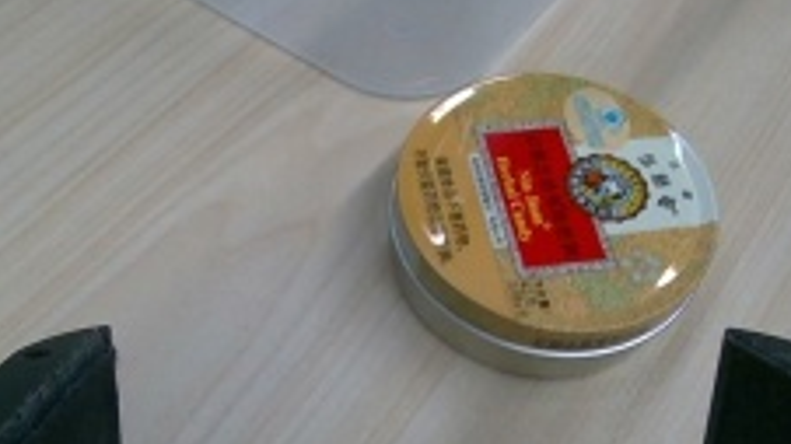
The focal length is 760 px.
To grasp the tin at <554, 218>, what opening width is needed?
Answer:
I'd estimate 0.070 m.
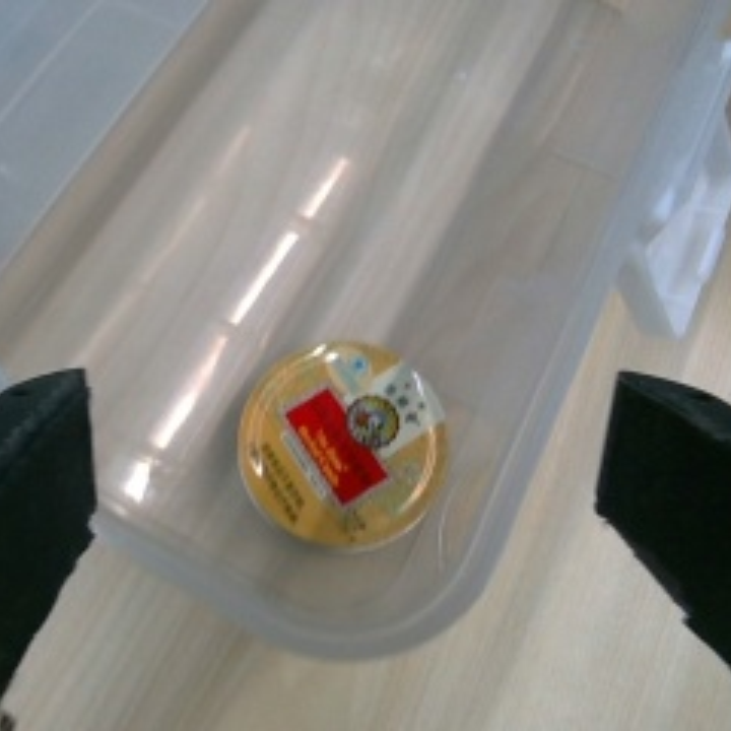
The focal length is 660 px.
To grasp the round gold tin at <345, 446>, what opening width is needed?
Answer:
I'd estimate 0.068 m.
